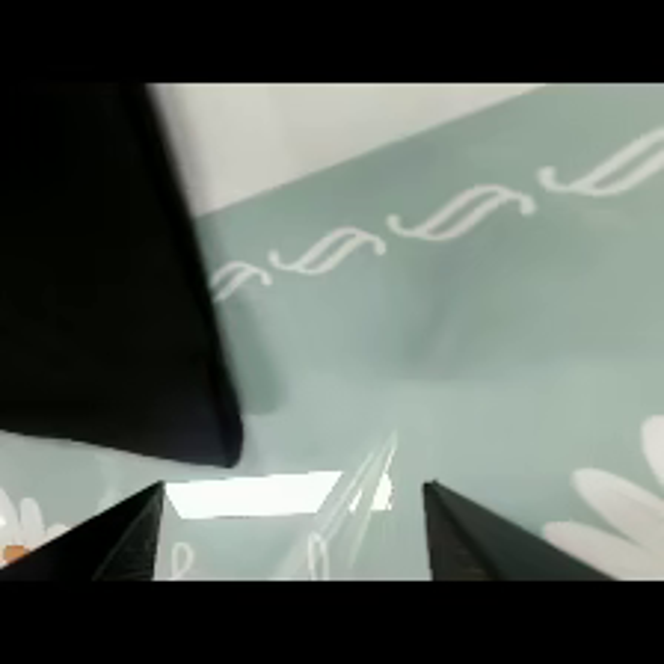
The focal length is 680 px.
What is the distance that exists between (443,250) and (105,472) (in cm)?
19.0

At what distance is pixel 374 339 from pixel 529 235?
5.3cm

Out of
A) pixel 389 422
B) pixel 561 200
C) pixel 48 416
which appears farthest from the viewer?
pixel 48 416

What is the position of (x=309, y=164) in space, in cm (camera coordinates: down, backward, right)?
(-5.3, -17.7, 0.6)

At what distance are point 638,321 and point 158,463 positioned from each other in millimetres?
185

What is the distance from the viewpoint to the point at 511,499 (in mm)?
192

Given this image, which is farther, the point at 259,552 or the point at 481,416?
the point at 259,552

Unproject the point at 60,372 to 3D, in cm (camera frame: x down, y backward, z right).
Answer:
(0.1, -27.0, -9.0)

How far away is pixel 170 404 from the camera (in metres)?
0.250

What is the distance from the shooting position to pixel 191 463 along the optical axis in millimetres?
263

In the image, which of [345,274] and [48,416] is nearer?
[345,274]

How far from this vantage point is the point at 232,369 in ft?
0.740

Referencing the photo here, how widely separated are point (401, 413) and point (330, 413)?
0.081ft

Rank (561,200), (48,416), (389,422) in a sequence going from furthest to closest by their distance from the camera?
(48,416)
(389,422)
(561,200)

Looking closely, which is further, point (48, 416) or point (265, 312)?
point (48, 416)

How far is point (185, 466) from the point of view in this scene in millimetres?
266

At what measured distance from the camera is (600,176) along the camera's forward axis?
142 mm

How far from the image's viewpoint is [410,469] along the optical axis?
0.684 feet

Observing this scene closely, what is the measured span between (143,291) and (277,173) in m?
0.069

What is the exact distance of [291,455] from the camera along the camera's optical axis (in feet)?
0.765

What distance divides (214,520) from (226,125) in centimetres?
15.7

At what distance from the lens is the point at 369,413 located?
20.6 cm

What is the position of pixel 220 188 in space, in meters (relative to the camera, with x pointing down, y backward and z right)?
(-0.051, -0.193, -0.019)
